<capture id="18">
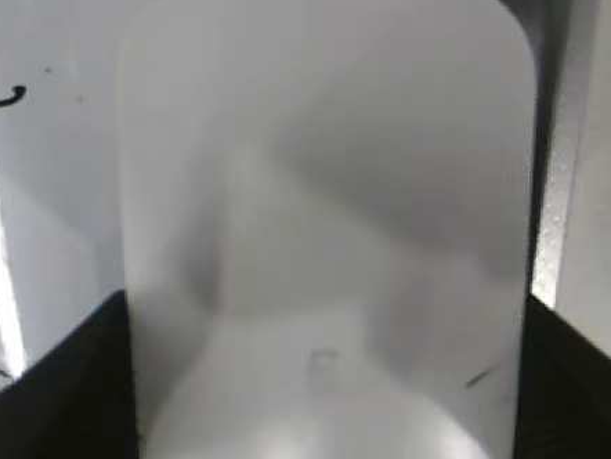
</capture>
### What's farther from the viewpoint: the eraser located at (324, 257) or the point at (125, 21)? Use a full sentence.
Of the eraser located at (324, 257) and the point at (125, 21), the one with the larger depth is the point at (125, 21).

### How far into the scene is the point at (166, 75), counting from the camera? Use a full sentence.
By my estimate, the point at (166, 75) is 9.8 cm from the camera.

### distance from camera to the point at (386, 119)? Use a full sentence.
The point at (386, 119) lies at roughly 9.7 cm from the camera.

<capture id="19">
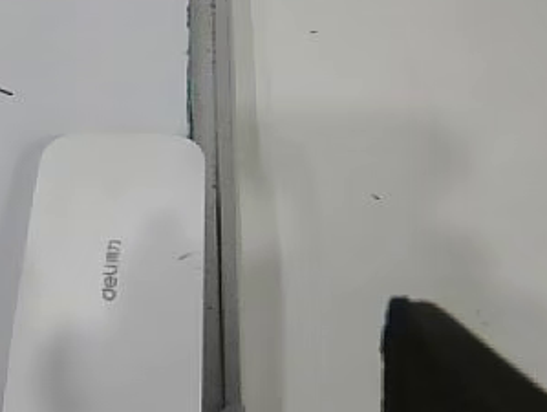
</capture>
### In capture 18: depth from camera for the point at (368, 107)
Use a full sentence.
The range from the camera to the point at (368, 107) is 9.7 cm.

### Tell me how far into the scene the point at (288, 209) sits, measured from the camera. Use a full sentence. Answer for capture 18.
The distance between the lens and the point at (288, 209) is 10.1 cm.

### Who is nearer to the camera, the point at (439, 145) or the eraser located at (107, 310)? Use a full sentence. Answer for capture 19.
Comparing the point at (439, 145) with the eraser located at (107, 310), the nearer to the camera is the eraser located at (107, 310).

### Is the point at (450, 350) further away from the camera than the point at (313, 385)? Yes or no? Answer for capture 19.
no

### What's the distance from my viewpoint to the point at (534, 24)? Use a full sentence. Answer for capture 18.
Along the camera's viewing axis, the point at (534, 24) is 11.6 cm out.

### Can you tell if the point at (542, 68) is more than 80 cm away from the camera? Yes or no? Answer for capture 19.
no

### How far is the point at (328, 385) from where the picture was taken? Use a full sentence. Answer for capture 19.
In camera coordinates, the point at (328, 385) has a depth of 33.1 cm.

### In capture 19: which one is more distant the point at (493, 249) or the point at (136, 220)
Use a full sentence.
Of the point at (493, 249) and the point at (136, 220), the one sitting further away is the point at (493, 249).

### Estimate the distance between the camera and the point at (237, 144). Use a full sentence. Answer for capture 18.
By my estimate, the point at (237, 144) is 9.9 cm from the camera.

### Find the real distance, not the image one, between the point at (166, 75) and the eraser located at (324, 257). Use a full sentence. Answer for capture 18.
The Euclidean distance from the point at (166, 75) to the eraser located at (324, 257) measures 3.5 cm.

